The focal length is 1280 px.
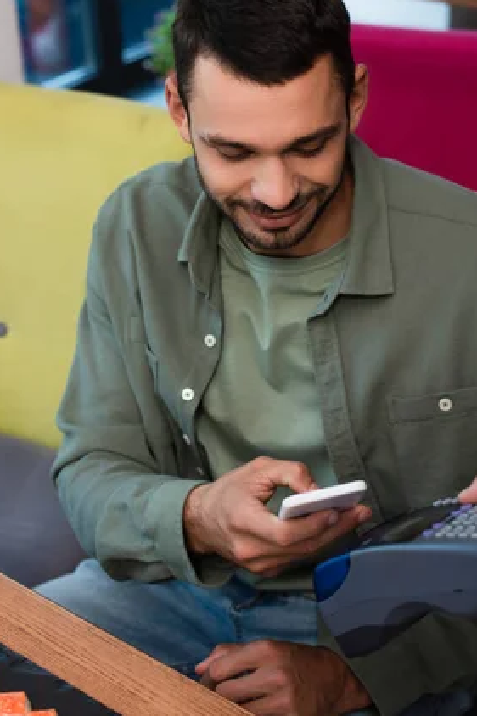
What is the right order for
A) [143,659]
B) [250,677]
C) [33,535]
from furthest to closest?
1. [33,535]
2. [250,677]
3. [143,659]

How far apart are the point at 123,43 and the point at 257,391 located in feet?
8.08

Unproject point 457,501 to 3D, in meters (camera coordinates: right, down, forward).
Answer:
(0.20, 0.13, 1.20)

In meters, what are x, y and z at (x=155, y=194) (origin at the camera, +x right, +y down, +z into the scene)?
(-0.10, -0.19, 1.51)

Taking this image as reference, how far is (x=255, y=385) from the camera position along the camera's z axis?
141 cm

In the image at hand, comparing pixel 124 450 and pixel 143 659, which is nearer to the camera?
pixel 143 659

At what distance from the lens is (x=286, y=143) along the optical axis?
1.24m

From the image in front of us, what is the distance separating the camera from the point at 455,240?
1.32 m

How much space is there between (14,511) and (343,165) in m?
0.77

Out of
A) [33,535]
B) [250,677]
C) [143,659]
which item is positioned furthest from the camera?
[33,535]

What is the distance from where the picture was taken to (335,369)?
1356mm

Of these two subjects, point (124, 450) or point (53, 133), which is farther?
point (53, 133)

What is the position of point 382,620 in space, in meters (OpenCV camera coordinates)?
(0.13, 0.24, 1.20)

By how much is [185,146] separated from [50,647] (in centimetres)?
80

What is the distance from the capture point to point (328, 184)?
50.8 inches

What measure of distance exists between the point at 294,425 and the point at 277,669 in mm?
258

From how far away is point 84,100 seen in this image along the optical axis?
5.97 ft

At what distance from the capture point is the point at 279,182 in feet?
4.12

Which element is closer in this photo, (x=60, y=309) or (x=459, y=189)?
(x=459, y=189)

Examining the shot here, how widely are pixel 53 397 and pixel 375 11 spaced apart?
2282 millimetres

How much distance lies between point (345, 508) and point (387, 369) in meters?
0.23

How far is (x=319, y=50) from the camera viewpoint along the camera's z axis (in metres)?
1.23

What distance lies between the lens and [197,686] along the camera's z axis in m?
1.06
